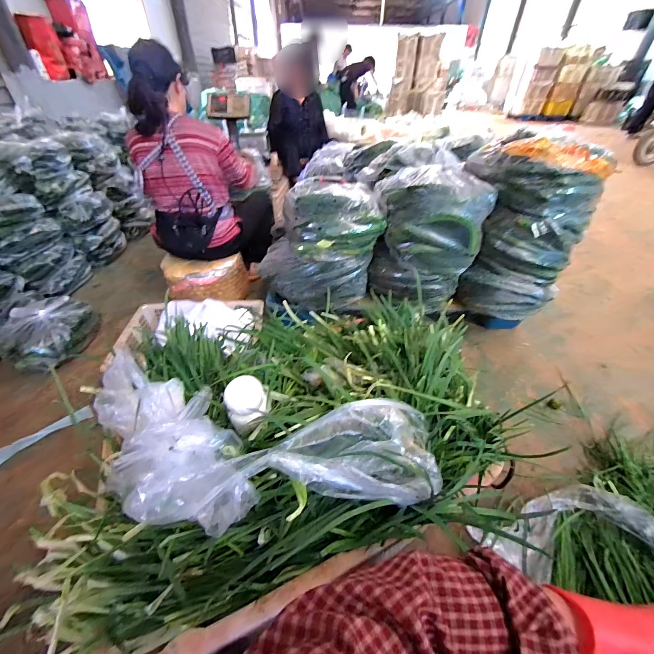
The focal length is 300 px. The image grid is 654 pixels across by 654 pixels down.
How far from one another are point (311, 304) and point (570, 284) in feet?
4.899

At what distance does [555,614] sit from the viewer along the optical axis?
0.850 feet

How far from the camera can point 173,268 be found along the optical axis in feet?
4.187

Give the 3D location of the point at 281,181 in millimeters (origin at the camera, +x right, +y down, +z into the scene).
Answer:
(-334, -1075, 2250)

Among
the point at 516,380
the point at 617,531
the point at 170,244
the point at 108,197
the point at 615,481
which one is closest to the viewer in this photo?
the point at 617,531

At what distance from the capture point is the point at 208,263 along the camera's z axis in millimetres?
1292

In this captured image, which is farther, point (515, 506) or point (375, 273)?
point (375, 273)

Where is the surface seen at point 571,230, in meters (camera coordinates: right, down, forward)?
(0.797, -0.314, 0.990)

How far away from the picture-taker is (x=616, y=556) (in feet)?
2.137

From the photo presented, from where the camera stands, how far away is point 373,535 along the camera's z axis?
431 mm

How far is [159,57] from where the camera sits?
989 millimetres

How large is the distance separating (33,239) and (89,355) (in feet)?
2.119

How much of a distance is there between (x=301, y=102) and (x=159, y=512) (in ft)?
9.194

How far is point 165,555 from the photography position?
377 mm

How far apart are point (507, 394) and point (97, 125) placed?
2763mm

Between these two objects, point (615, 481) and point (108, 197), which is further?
point (108, 197)

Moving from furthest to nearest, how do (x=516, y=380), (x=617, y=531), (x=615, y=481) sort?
(x=516, y=380) > (x=615, y=481) > (x=617, y=531)

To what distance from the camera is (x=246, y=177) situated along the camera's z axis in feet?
4.143

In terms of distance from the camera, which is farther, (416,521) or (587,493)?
(587,493)

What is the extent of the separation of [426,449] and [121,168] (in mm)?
2242

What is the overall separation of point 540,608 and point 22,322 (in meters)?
1.471

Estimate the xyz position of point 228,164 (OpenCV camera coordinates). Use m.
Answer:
(-0.387, -0.637, 1.192)

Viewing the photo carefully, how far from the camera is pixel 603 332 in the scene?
132.0cm
